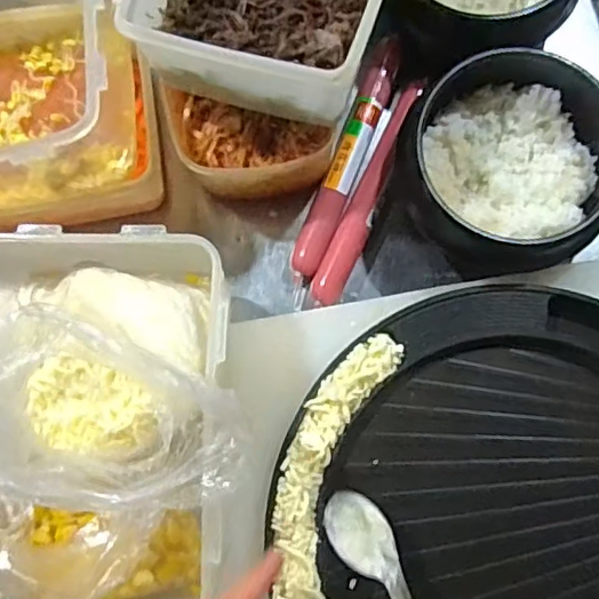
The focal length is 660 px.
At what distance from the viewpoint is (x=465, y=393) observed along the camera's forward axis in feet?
1.549

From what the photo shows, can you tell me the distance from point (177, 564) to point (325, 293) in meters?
0.213

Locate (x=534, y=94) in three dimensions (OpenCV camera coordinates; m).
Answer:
(0.176, -0.153, 0.492)

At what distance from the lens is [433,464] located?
1.519 feet

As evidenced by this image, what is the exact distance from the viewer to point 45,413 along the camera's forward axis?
1.374 ft

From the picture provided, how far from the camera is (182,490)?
37.1cm

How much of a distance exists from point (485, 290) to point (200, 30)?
0.262 meters

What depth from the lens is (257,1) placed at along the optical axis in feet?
1.496

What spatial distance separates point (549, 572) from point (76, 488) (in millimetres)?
314

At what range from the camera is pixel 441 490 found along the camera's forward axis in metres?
0.459

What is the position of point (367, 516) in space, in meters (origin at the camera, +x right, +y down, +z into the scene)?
(0.045, 0.142, 0.433)

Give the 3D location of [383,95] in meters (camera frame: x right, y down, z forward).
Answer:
(0.068, -0.163, 0.531)

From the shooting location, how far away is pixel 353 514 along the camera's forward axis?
0.438 meters

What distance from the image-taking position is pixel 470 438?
0.468m

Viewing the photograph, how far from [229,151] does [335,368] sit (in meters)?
0.173

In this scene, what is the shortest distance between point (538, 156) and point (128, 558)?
0.402 m

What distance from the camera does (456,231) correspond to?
0.476 m
